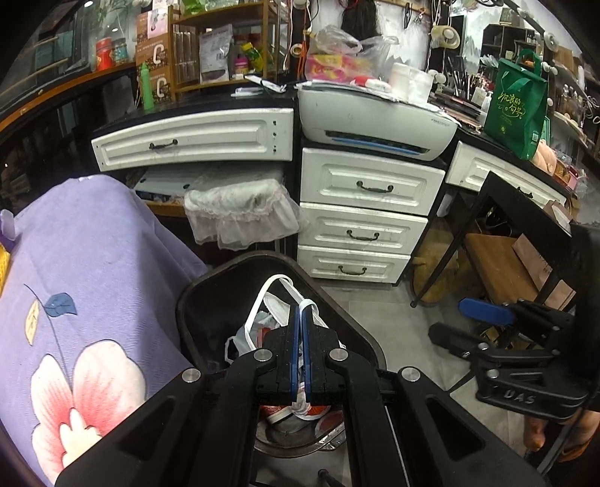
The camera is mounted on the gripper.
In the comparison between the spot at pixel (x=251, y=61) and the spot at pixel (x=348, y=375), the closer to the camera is the spot at pixel (x=348, y=375).
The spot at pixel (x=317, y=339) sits 9.4 cm from the camera.
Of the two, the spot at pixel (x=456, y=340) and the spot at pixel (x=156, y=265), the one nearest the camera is the spot at pixel (x=456, y=340).
